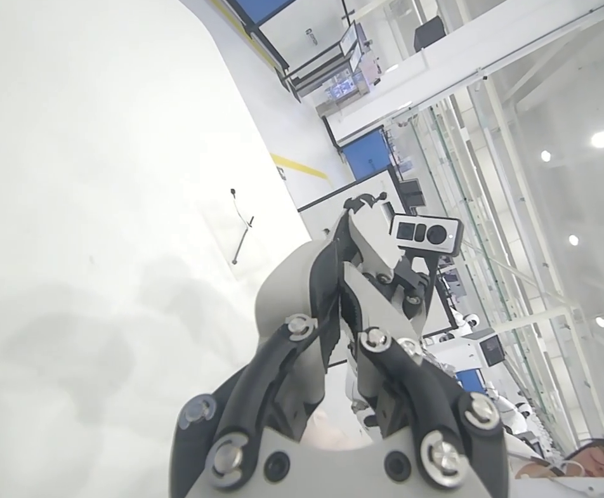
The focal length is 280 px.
closer one (the point at (174, 83), the point at (9, 91)): point at (9, 91)
closer one (the point at (479, 252), the point at (558, 57)): point at (558, 57)
closer one (the point at (254, 155), the point at (552, 143)): point at (254, 155)
the point at (522, 98) depth (feet): 11.0
range the point at (552, 143) to the point at (479, 252) (feet): 5.5
real distance the point at (254, 155) to the point at (522, 98) (feet): 14.7
estimated 3D distance, the point at (9, 91) to the point at (558, 57) (feet): 14.8
